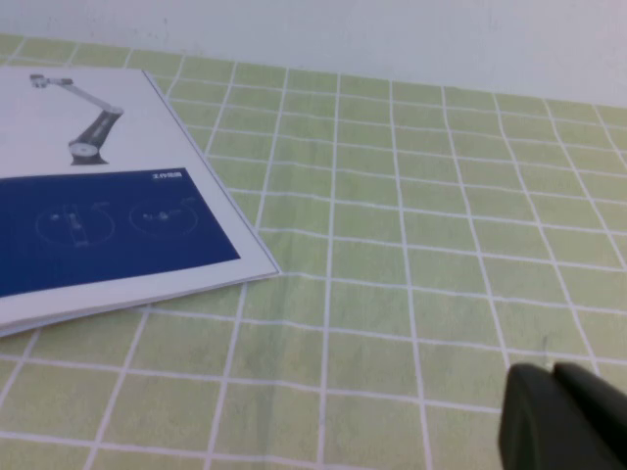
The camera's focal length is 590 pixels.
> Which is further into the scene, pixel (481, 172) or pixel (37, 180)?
pixel (481, 172)
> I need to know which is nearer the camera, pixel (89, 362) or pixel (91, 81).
pixel (89, 362)
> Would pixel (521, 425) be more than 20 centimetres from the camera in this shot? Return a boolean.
false
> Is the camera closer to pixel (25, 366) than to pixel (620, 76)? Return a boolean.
true
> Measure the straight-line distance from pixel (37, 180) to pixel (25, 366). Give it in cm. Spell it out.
fifteen centimetres
